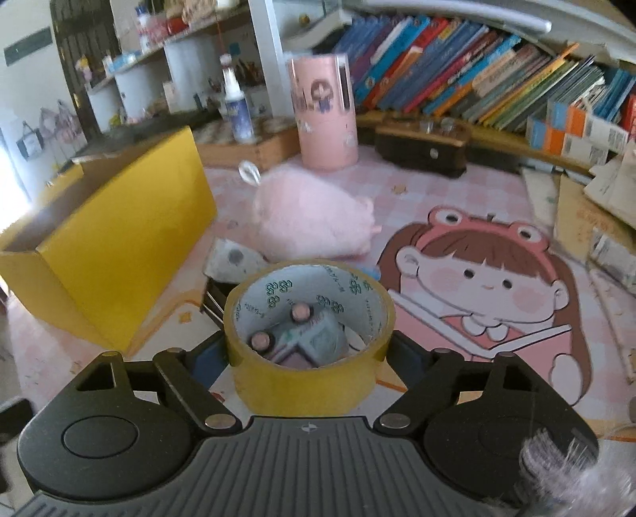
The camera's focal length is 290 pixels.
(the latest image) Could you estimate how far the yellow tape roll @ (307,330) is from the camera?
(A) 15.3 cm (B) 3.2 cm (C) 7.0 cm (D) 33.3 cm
(A)
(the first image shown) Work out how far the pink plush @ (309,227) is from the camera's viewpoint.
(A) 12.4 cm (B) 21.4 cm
(B)
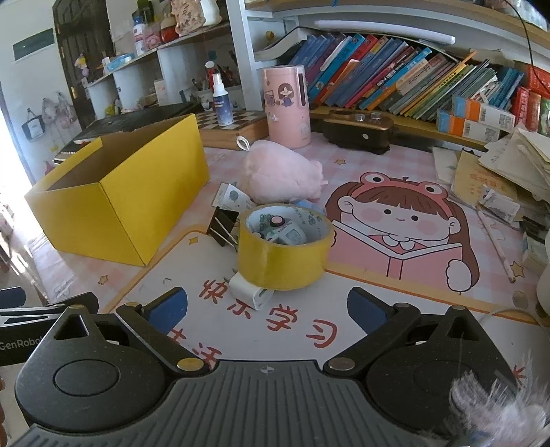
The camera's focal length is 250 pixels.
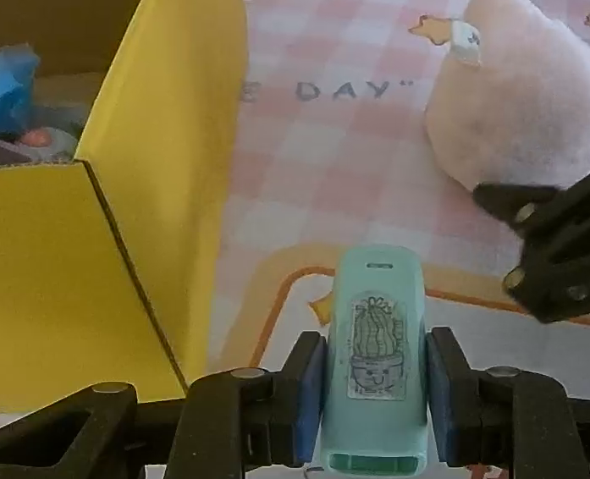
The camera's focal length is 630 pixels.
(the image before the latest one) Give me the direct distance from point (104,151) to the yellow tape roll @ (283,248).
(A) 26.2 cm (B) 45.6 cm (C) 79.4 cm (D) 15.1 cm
(B)
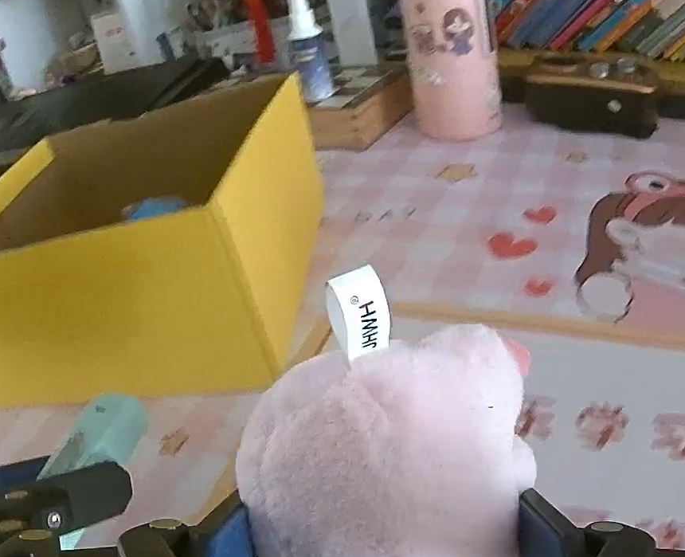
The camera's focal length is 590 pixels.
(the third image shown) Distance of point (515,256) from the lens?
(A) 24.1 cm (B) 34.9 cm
(A)
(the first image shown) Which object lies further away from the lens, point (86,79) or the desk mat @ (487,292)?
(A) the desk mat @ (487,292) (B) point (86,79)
(B)
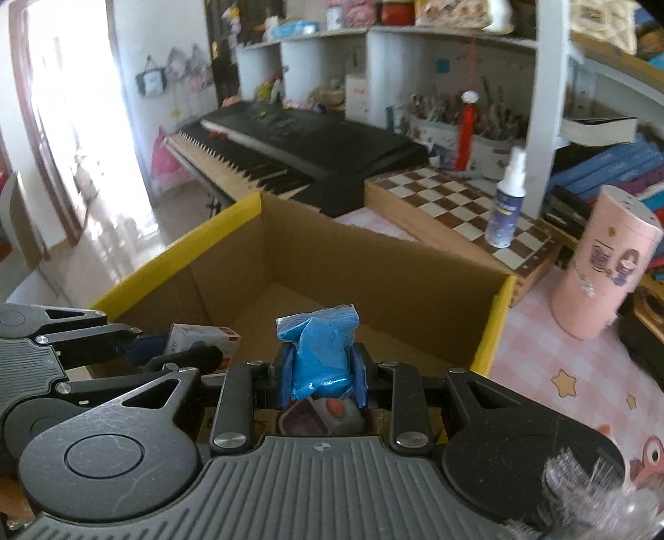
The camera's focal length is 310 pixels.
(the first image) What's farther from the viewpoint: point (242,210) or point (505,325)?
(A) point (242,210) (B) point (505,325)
(A)
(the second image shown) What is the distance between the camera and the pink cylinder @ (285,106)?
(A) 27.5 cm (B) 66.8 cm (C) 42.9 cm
(C)
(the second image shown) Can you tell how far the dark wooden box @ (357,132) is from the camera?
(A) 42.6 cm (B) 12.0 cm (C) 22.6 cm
(A)
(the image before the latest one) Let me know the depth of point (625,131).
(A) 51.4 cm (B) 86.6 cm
(A)
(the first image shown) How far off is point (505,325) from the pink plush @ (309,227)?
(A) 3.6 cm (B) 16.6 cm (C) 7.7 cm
(B)
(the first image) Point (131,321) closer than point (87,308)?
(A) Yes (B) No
(B)
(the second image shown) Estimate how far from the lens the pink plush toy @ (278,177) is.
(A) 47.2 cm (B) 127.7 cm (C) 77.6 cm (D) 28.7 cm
(D)
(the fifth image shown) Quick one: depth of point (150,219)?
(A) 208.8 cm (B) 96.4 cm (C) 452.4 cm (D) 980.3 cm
(A)
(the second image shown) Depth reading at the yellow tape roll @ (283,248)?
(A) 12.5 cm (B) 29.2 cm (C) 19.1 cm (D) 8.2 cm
(C)
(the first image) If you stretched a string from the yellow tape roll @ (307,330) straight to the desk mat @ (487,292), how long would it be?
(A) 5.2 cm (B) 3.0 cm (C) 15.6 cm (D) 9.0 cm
(C)
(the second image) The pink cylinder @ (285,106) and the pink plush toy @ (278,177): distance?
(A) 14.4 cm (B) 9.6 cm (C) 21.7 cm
(C)
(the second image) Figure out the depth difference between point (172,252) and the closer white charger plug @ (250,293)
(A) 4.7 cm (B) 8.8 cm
(B)
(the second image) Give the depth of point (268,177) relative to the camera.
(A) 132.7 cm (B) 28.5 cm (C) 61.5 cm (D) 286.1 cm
(B)
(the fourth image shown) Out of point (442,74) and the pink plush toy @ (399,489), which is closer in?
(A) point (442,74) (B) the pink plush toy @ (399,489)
(B)
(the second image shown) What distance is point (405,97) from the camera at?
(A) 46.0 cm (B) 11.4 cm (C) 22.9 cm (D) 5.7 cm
(A)
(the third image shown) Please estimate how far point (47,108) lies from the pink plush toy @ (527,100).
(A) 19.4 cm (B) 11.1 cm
(A)
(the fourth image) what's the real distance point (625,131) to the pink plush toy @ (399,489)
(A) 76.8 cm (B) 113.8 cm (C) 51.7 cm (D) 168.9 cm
(C)
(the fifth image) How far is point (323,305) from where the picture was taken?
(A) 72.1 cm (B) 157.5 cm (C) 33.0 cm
(C)
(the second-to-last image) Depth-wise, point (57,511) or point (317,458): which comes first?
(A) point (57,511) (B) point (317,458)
(B)
